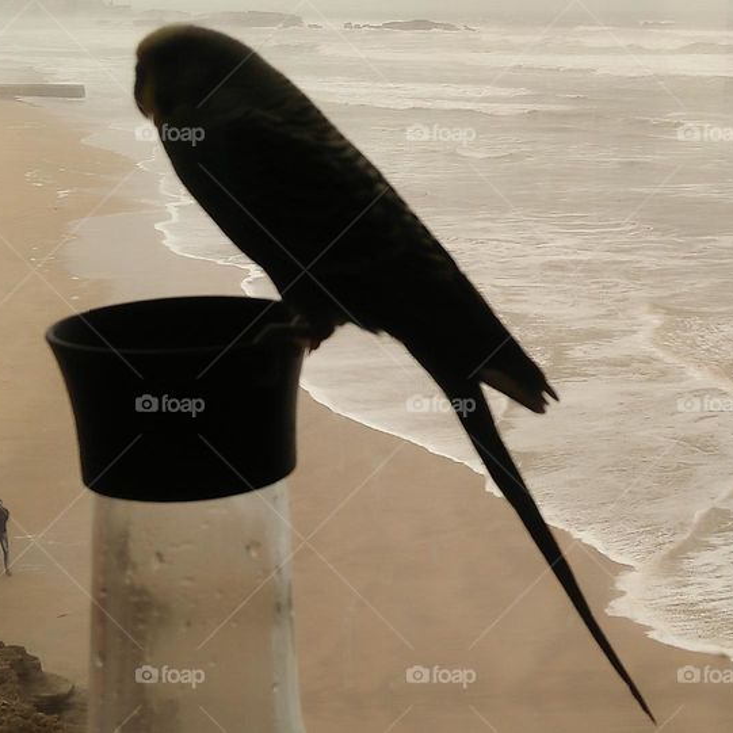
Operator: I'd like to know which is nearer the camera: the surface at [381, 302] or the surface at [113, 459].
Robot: surface at [113, 459]
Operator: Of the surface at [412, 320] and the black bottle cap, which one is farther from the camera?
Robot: surface at [412, 320]
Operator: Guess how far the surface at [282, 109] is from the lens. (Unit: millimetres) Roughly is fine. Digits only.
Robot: 325
